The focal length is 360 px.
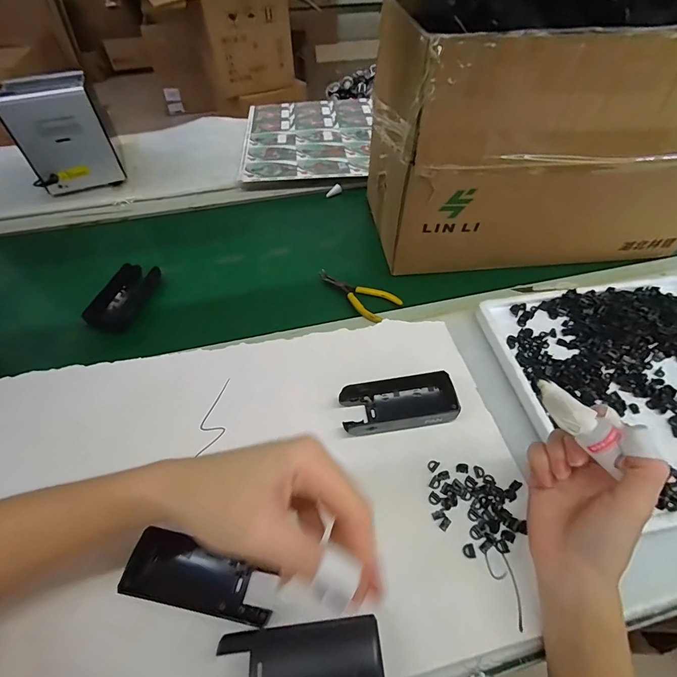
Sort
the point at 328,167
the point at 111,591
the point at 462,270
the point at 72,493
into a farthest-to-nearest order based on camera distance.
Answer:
the point at 328,167 → the point at 462,270 → the point at 111,591 → the point at 72,493

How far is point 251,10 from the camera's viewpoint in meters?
1.559

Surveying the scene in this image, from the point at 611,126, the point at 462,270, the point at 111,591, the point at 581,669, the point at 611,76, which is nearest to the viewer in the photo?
the point at 581,669

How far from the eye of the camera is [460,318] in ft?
1.439

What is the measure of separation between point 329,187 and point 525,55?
1.208 feet

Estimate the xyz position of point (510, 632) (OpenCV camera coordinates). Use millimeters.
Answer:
(124, 212, 261)

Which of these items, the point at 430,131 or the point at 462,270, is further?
the point at 462,270

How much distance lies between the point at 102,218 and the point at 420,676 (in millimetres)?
713

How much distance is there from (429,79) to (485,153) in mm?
90

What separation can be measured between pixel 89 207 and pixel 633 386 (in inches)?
31.69

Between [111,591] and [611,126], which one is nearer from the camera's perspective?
[111,591]

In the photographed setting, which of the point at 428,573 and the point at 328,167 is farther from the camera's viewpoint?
the point at 328,167

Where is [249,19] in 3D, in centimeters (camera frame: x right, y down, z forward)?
(-38.9, -139.9, 159.0)

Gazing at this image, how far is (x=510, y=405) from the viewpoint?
36.7 centimetres

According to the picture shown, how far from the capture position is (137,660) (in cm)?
26.6

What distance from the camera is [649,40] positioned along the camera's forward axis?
30.5 cm

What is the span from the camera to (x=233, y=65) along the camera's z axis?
5.676 ft

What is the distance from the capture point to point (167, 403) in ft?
1.277

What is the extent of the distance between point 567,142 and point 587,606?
1.299ft

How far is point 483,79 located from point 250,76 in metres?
1.912

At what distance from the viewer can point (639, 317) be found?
0.410 meters

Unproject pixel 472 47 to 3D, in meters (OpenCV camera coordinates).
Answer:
(0.112, -0.245, 0.305)

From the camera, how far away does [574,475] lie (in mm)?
262
